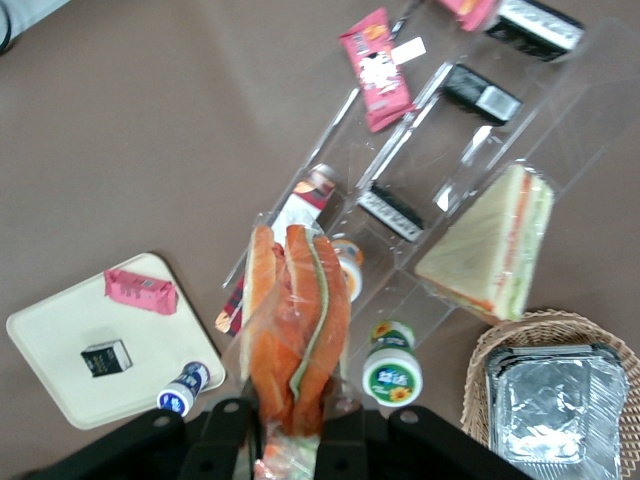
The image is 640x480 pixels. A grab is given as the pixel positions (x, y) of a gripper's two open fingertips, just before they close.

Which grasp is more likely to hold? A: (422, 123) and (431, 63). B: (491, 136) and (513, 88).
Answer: B

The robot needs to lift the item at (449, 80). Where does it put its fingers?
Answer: [[458, 122], [490, 72]]

